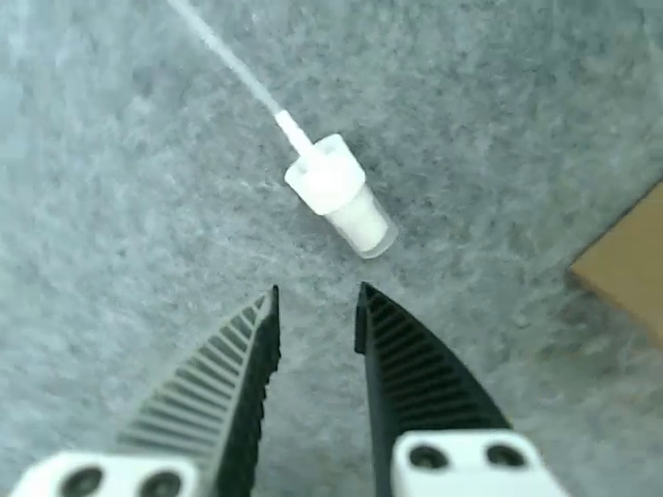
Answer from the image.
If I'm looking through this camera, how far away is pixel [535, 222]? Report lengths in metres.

0.17 metres.

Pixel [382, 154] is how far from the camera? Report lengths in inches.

6 inches.

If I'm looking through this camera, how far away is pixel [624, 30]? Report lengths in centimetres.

14 centimetres.

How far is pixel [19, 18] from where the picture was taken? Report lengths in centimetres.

14 centimetres.

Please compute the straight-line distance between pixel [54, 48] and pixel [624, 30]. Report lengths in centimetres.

17 centimetres.

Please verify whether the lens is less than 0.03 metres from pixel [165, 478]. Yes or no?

No.

